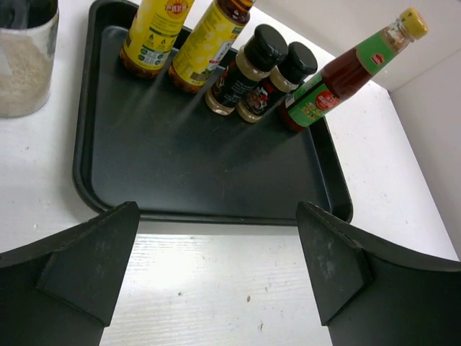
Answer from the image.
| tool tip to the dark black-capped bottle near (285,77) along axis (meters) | 0.193 |
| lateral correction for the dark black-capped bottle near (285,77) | right |
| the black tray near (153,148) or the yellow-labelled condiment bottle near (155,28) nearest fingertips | black tray |
